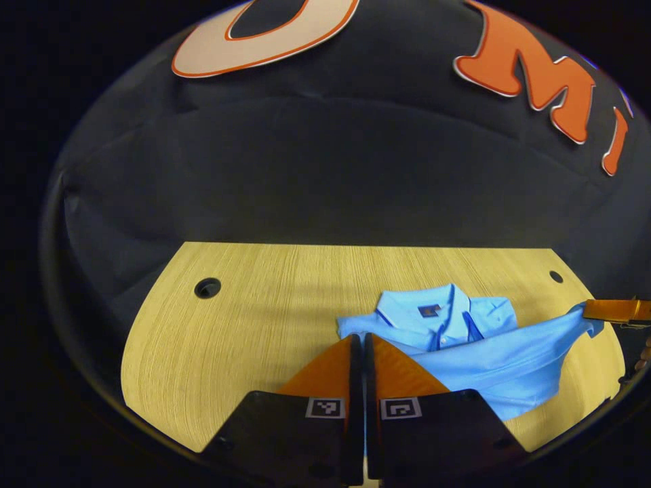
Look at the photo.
Question: From where this photo was taken, how far away is the table at pixel x=254, y=319? Use centimetres.
Answer: Estimated at 30.2 cm.

Question: Which of the point at x=200, y=269 and the point at x=448, y=379 is at the greater distance from the camera?
Answer: It's the point at x=200, y=269.

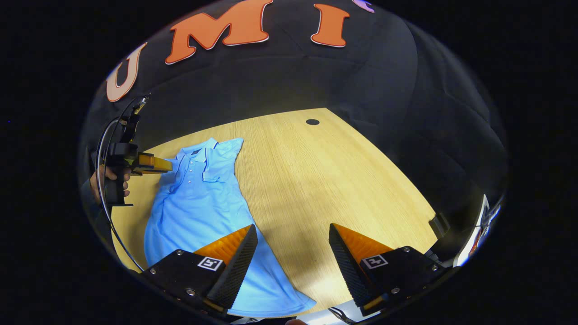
Question: From where this photo was taken, how far away is the light blue polo shirt at pixel x=194, y=203? Use centimetres.
Answer: Estimated at 26.9 cm.

Question: Which of the point at x=235, y=240 and the wooden table at pixel x=316, y=180 is at the greater distance from the camera?
Answer: It's the wooden table at pixel x=316, y=180.

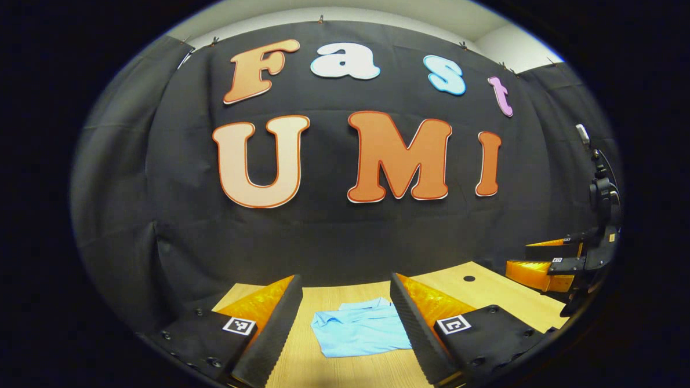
Question: From where this photo was taken, how far away is the point at x=337, y=62? Use centimetres.
Answer: Estimated at 48.8 cm.

Question: Which of the point at x=432, y=175 and the folded light-blue polo shirt at pixel x=360, y=334 is at the greater distance from the camera?
Answer: It's the point at x=432, y=175.

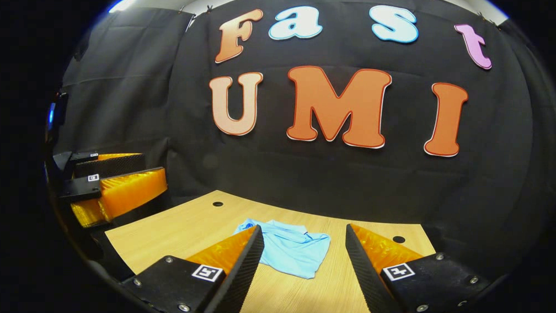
Question: From where this photo was taken, how far away is the table at pixel x=180, y=228? Use centimetres.
Answer: Estimated at 53.7 cm.

Question: Which of the shirt at pixel x=292, y=249 and the point at x=308, y=219 is at the greater distance from the camera?
Answer: It's the point at x=308, y=219.

